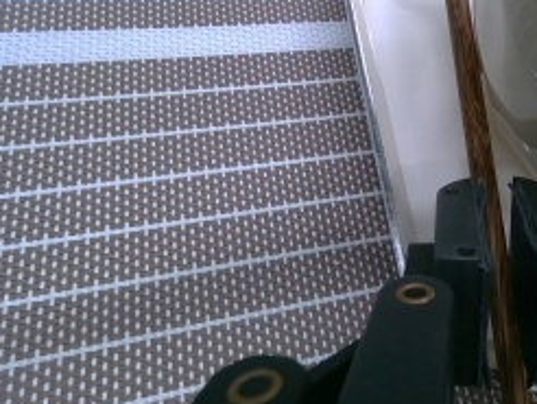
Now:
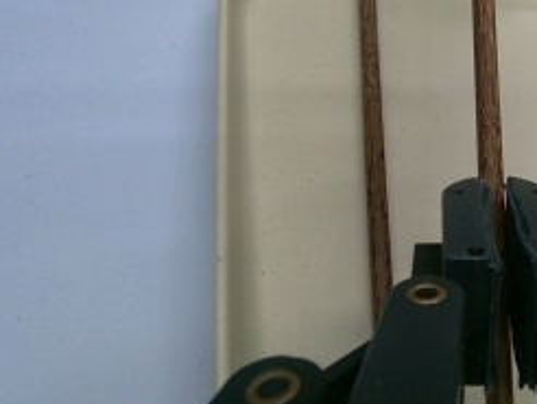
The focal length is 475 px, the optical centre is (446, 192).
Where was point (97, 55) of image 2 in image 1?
out of view
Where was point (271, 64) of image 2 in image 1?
out of view
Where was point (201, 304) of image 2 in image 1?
out of view
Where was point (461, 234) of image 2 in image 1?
on the gripper
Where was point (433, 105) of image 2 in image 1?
out of view
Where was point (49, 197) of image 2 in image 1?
out of view
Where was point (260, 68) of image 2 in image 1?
out of view
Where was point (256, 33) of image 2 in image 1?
out of view
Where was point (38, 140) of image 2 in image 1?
out of view
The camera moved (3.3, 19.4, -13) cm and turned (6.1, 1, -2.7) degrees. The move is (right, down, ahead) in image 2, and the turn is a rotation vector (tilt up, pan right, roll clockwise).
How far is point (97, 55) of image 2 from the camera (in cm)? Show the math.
Match in image 1: out of view, so can't triangulate
Depth ~ 15.2 cm
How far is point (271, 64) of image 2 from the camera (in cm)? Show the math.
Match in image 1: out of view, so can't triangulate
Depth ~ 16.7 cm
